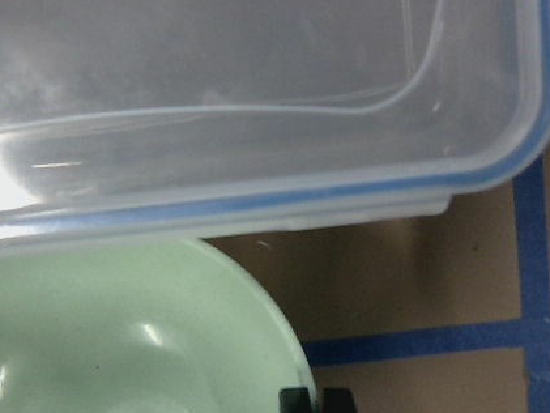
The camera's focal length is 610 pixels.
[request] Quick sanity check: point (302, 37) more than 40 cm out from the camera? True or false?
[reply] false
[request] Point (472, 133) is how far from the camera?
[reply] ~20 cm
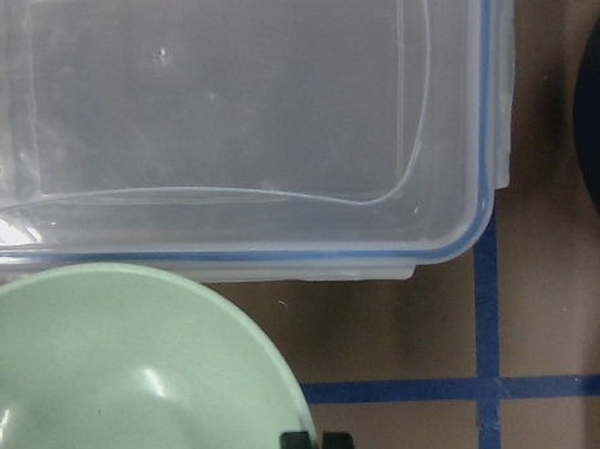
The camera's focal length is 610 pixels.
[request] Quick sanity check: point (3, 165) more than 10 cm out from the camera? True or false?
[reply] true
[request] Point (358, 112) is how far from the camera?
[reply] ~27 cm
